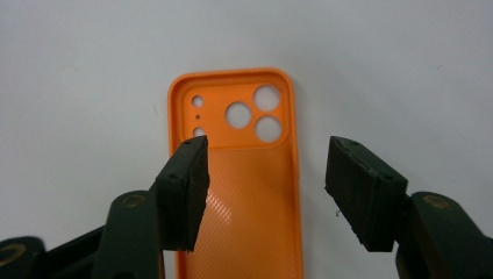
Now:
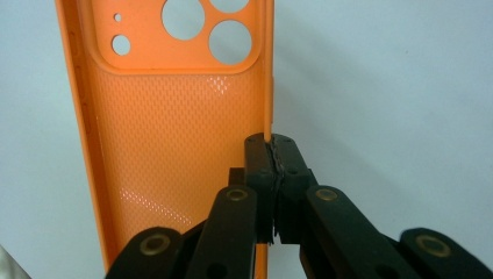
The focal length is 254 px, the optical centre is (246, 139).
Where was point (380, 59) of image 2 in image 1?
[406, 80]
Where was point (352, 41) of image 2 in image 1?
[377, 58]
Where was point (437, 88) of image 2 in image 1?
[467, 115]
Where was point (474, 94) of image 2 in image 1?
out of view
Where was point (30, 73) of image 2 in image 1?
[25, 74]
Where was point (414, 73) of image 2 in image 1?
[442, 97]
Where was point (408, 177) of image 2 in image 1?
hidden
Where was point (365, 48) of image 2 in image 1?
[390, 67]
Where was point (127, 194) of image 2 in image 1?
hidden
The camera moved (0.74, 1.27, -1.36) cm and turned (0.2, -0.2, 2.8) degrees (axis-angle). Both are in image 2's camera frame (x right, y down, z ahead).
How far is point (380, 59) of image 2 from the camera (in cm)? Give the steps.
Match in image 1: (406, 80)
Lens distortion: small
Corrected for the turn = (406, 80) rotated by (-0.2, 0.2, -2.8) degrees = (404, 73)
Disparity in x = 404 - 380 = 24 px
Pixels from centre = 404 - 246 = 158 px
Depth = (focal length · move right - pixels from centre · move ahead) / disparity = (254 · 0.74 - 158 · (-1.36)) / 24 = (187.96 - (-214.88)) / 24 = 402.84 / 24 = 16.8 cm
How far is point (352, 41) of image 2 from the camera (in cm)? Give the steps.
Match in image 1: (377, 58)
Lens distortion: small
Corrected for the turn = (377, 58) rotated by (-0.2, 0.2, -2.8) degrees = (374, 53)
Disparity in x = 374 - 352 = 22 px
Pixels from centre = 374 - 246 = 128 px
Depth = (focal length · move right - pixels from centre · move ahead) / disparity = (254 · 0.74 - 128 · (-1.36)) / 22 = (187.96 - (-174.08)) / 22 = 362.04 / 22 = 16.5 cm
